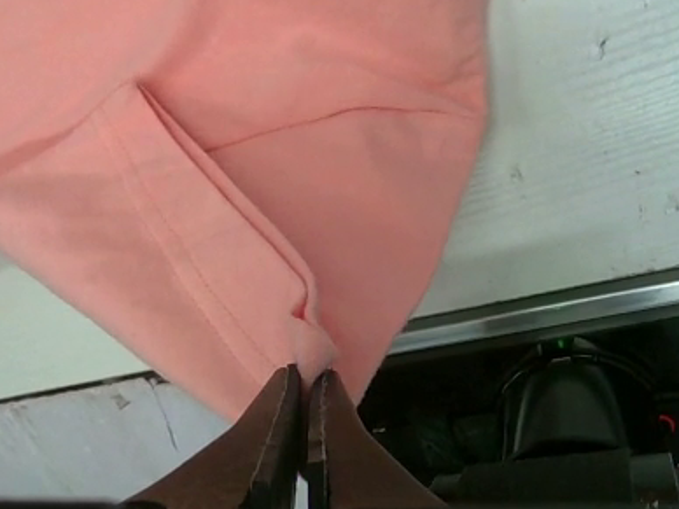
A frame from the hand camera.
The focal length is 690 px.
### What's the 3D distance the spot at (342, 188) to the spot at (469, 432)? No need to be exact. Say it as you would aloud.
thirteen centimetres

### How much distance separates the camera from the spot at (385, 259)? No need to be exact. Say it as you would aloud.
twenty-four centimetres

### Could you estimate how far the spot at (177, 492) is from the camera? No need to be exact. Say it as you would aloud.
eight centimetres

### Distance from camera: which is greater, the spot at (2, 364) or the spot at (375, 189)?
the spot at (2, 364)

